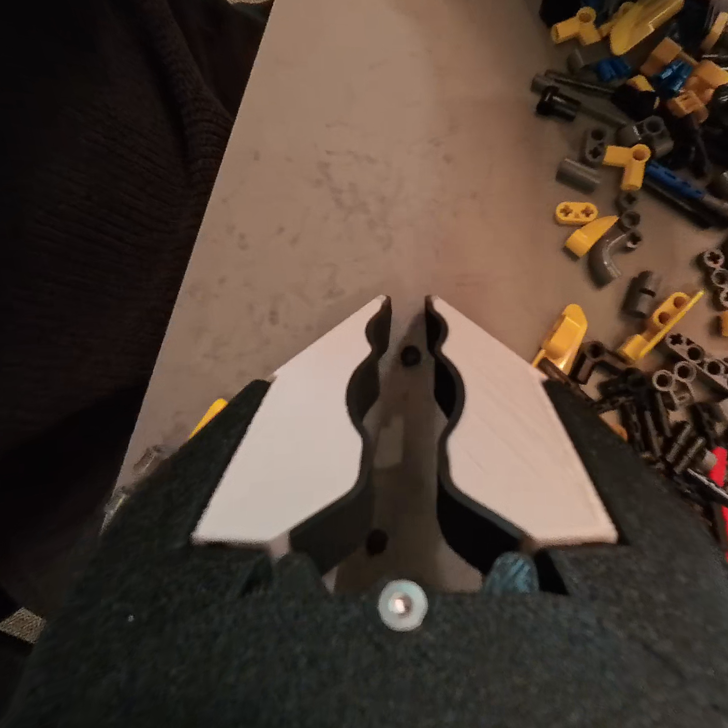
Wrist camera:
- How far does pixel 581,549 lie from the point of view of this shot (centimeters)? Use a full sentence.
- Pixel 581,549 has a depth from the camera of 6.1 centimeters.
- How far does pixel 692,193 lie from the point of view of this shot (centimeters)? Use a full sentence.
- Pixel 692,193 has a depth from the camera of 13.8 centimeters.
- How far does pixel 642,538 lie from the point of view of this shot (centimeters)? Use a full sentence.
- Pixel 642,538 has a depth from the camera of 6.1 centimeters.
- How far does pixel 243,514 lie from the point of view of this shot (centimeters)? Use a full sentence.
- Pixel 243,514 has a depth from the camera of 7.1 centimeters.
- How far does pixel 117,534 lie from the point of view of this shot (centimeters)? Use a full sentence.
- Pixel 117,534 has a depth from the camera of 7.1 centimeters.
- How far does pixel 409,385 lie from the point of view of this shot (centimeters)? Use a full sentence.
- Pixel 409,385 has a depth from the camera of 15.5 centimeters.
